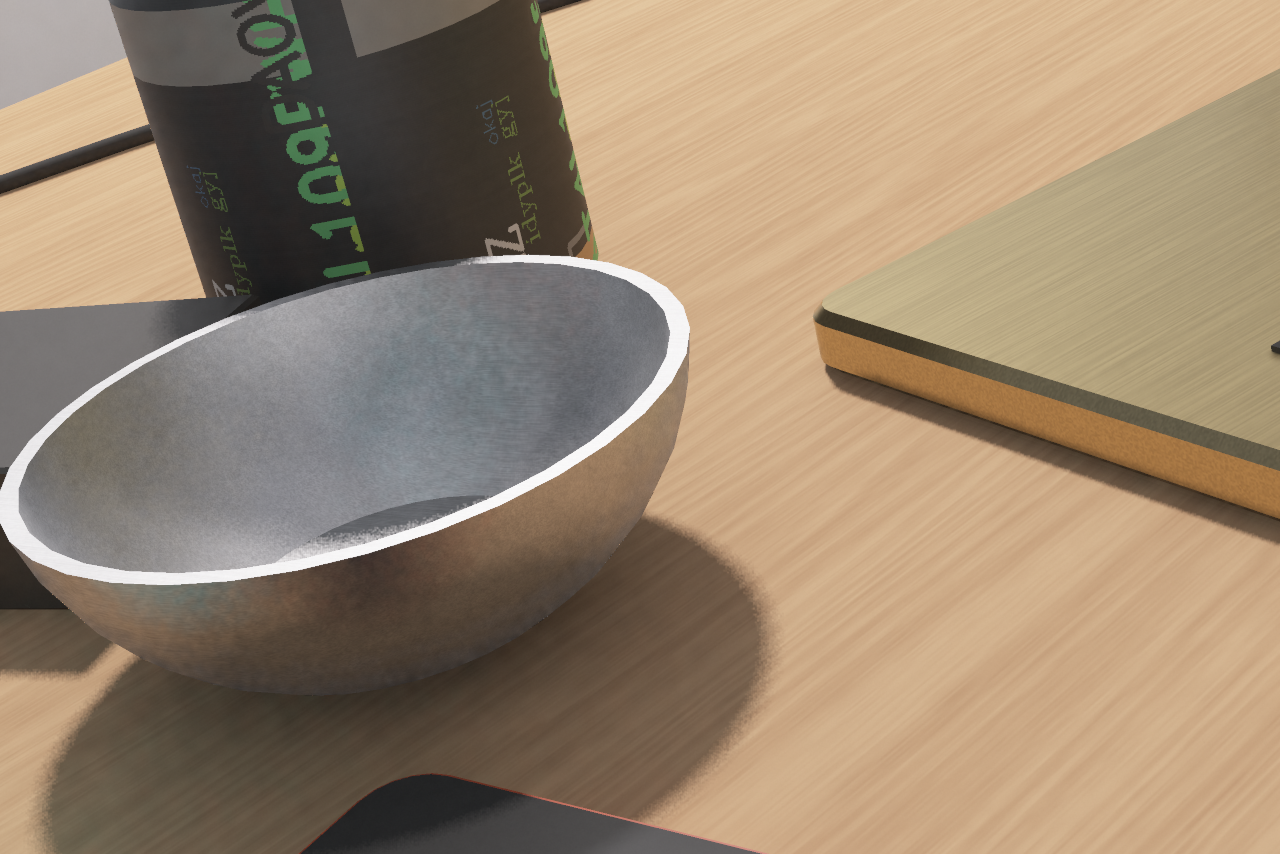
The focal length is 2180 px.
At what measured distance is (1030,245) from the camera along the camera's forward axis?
15.38 inches

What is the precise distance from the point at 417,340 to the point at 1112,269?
4.73 inches

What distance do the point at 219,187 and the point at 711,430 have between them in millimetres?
107

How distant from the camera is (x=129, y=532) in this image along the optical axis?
349mm

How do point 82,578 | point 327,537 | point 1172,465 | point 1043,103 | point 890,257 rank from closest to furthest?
1. point 82,578
2. point 1172,465
3. point 327,537
4. point 890,257
5. point 1043,103

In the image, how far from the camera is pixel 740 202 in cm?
48.0

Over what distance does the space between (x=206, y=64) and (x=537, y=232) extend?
0.232 ft

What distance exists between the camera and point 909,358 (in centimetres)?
36.6

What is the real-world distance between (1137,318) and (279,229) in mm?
159

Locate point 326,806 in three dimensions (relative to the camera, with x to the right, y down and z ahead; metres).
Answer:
(-0.043, 0.052, 0.299)

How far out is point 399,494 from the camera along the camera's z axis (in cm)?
37.1

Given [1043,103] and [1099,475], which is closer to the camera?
[1099,475]

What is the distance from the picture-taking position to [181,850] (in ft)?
0.974

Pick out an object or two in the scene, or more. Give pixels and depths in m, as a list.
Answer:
- bowl (356, 464): 0.374 m

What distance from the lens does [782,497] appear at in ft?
1.151

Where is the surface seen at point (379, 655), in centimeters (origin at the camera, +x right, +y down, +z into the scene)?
(-3.6, 3.1, 29.8)

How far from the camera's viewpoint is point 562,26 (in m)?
0.652

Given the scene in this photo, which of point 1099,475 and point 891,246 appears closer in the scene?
point 1099,475
